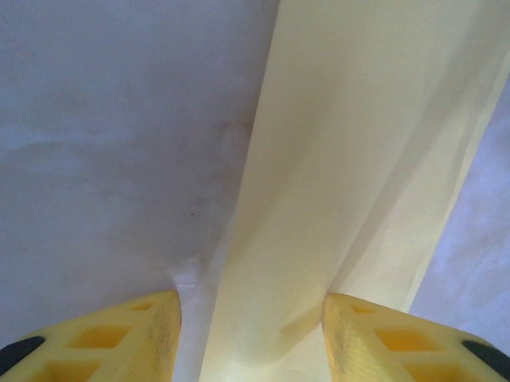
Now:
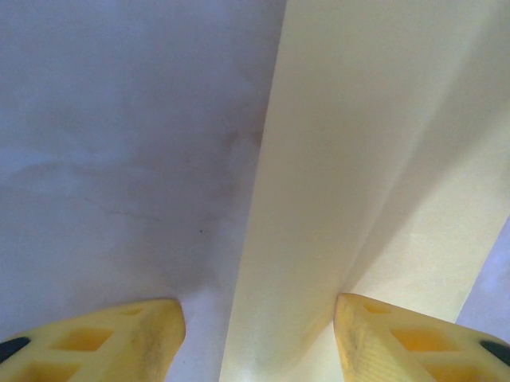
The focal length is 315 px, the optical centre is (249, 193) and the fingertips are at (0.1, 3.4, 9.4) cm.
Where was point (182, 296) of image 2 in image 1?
[174, 279]
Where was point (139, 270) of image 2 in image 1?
[133, 252]
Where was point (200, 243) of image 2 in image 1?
[191, 226]
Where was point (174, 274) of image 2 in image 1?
[167, 257]
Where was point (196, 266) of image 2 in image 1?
[187, 248]
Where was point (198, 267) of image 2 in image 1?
[189, 250]
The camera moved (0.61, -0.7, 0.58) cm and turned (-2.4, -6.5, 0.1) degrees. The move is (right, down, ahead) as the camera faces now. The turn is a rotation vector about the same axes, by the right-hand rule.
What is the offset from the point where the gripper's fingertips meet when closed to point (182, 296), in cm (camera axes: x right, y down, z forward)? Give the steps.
In image 1: (174, 279)
Lens distortion: small
Without the rotation = (174, 279) rotated by (2.4, 6.5, -0.1) degrees = (212, 263)
Parallax in y = 263 - 296 = -33 px
Pixels from centre = 263 - 193 = 70 px
Depth = (focal length * move down - pixels from centre * move ahead) / parallax = (315 * (-0.7) - 70 * 0.58) / (-33) = (-220.5 - 40.6) / (-33) = -261.1 / (-33) = 7.9 cm
Right of the camera = (x - centre x) * depth / focal length = (182 - 249) * 7.9 / 315 = -1.7 cm
Down from the camera = (y - centre y) * depth / focal length = (296 - 193) * 7.9 / 315 = 2.6 cm
Offset = (right, down, depth) - fingertips = (-1.7, 2.6, 7.9) - (0.1, 3.4, 9.4) = (-1.8, -0.8, -1.5) cm
Between the fingers? maybe
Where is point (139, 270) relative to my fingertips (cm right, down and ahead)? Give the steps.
In image 1: (133, 252)
Lens distortion: small
Without the rotation = (133, 252) rotated by (2.4, 6.5, -0.1) degrees = (173, 237)
Parallax in x = 173 - 139 = 34 px
Pixels from centre = 173 - 249 = -76 px
Depth = (focal length * move right - pixels from centre * move ahead) / parallax = (315 * 0.61 - (-76) * 0.58) / 34 = (192.15 - (-44.08)) / 34 = 236.23 / 34 = 6.9 cm
Right of the camera = (x - centre x) * depth / focal length = (139 - 249) * 6.9 / 315 = -2.4 cm
Down from the camera = (y - centre y) * depth / focal length = (270 - 193) * 6.9 / 315 = 1.7 cm
Offset = (right, down, depth) - fingertips = (-2.4, 1.7, 6.9) - (0.1, 3.4, 9.4) = (-2.5, -1.7, -2.5) cm
Between the fingers? no
